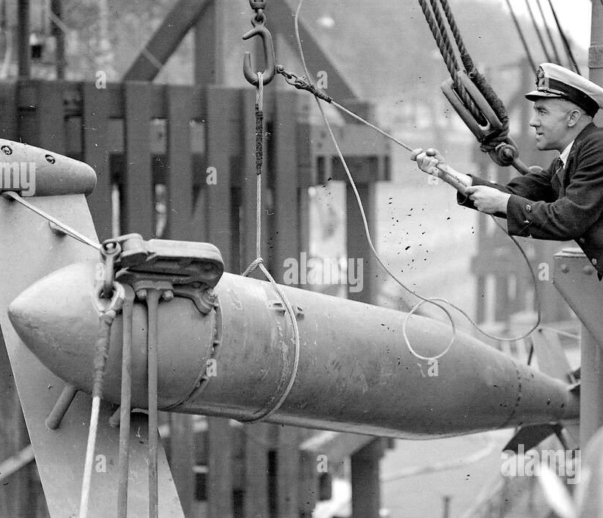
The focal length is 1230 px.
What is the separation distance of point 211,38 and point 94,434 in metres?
5.01

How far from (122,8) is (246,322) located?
1885 centimetres

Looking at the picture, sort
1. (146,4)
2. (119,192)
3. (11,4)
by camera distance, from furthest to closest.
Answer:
(146,4) > (11,4) > (119,192)

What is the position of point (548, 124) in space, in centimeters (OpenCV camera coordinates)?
(90, -49, 452)

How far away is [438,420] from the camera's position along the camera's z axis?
500 centimetres

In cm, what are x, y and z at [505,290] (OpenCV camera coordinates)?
(279, 43, 1679)

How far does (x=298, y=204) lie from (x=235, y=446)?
1.55 m

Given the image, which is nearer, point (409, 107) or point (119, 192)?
point (119, 192)

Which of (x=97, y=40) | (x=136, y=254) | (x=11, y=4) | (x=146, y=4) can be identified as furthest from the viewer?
(x=146, y=4)

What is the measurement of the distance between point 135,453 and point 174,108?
3.39 meters

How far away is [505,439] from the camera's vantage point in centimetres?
1340

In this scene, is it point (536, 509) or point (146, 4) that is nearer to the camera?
point (536, 509)

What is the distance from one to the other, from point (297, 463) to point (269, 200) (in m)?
1.64

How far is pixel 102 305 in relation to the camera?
3755 mm

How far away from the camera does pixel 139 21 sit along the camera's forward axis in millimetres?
22648

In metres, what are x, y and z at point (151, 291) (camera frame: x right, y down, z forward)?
(-0.45, 0.10, 3.70)

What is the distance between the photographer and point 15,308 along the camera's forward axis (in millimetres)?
3798

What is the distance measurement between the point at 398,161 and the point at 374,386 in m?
4.45

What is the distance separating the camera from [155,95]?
7128mm

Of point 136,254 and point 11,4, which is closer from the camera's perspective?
point 136,254

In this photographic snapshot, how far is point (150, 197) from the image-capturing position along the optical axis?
716cm

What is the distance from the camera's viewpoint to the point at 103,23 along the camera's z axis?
1932 cm

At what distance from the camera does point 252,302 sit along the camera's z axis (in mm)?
4146
